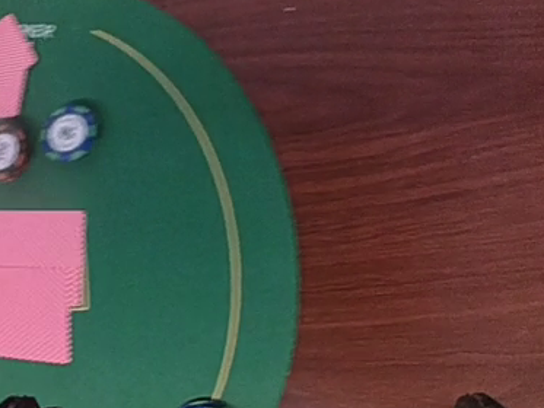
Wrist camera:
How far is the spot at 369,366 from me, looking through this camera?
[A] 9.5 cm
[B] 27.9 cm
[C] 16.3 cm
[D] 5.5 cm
B

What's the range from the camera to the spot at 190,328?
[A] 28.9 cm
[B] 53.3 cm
A

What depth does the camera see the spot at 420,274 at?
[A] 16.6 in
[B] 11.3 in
B

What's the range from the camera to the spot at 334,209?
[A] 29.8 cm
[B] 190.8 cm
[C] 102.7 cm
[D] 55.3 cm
A

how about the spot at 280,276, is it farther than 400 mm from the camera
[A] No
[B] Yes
A

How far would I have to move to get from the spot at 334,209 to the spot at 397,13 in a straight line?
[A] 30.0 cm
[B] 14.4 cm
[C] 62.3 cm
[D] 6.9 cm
B

